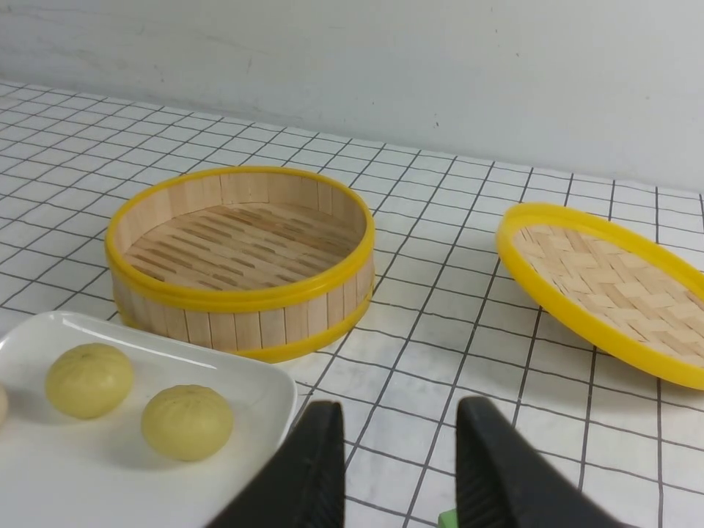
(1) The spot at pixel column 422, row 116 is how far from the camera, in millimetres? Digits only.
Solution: 847
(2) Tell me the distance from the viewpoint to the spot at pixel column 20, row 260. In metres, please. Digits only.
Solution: 0.638
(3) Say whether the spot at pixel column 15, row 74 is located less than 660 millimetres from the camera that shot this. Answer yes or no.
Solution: no
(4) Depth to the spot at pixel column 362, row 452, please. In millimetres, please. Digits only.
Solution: 436
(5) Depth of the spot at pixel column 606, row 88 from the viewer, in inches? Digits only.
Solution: 29.3
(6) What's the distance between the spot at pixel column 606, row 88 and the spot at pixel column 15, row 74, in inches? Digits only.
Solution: 34.9
